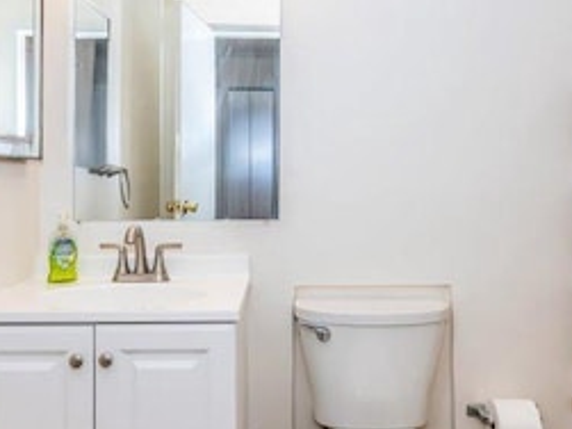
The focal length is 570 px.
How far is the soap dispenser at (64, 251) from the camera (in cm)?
165.9
